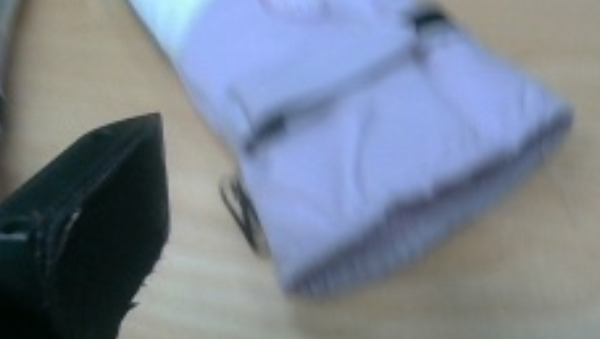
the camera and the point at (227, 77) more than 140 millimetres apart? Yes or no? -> yes
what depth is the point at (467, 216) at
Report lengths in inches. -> 7.8 inches
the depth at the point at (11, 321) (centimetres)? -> 6.8 centimetres
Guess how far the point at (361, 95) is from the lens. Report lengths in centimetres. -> 19.5 centimetres
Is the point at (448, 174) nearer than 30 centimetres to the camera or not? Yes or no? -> yes
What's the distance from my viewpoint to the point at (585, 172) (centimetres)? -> 20.8 centimetres
